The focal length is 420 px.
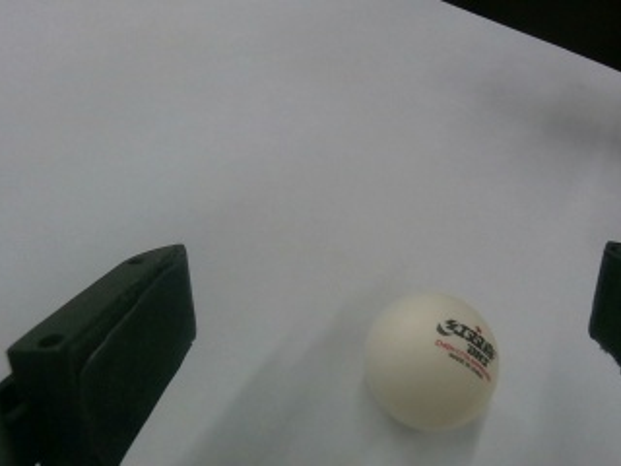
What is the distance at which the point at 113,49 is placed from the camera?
272mm

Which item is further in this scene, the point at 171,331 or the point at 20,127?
the point at 20,127

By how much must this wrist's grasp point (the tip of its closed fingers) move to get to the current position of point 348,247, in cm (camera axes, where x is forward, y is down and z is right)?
(7.3, -0.1, -0.3)

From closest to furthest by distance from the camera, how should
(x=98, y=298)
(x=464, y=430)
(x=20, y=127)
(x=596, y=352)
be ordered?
(x=98, y=298)
(x=464, y=430)
(x=596, y=352)
(x=20, y=127)

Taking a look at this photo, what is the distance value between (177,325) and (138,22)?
0.290 meters

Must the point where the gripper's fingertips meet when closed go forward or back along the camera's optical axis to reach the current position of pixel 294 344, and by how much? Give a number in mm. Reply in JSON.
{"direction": "forward", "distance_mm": 37}

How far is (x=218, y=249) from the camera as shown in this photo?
0.175m

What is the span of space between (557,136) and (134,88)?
0.912ft

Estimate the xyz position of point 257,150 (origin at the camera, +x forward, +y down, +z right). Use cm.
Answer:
(22.3, -4.3, -2.7)

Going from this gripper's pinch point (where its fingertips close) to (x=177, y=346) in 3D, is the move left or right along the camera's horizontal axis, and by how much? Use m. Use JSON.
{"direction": "left", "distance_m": 0.046}

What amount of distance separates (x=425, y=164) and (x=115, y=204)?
0.159 m

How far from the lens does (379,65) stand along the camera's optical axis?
0.320m

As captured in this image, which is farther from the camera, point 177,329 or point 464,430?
point 464,430

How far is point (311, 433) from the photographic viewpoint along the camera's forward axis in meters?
0.129

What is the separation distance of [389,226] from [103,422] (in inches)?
6.03

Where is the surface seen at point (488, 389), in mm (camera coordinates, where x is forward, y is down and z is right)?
(114, 44, 50)

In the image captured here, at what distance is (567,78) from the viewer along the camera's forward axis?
1.195 ft

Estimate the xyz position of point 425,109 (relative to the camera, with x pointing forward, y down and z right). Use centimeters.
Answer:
(28.2, -8.4, 7.9)

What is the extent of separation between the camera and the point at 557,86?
1.144ft

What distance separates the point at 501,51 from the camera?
0.383 m

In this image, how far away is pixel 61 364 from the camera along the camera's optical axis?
56 millimetres

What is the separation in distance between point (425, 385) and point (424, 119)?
20.3 cm

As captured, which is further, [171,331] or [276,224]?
[276,224]

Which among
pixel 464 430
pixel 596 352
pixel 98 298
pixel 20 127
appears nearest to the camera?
pixel 98 298

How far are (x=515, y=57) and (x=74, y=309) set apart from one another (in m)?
0.424

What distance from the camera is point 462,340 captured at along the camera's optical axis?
4.47 inches

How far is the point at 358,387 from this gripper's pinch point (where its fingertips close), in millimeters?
54
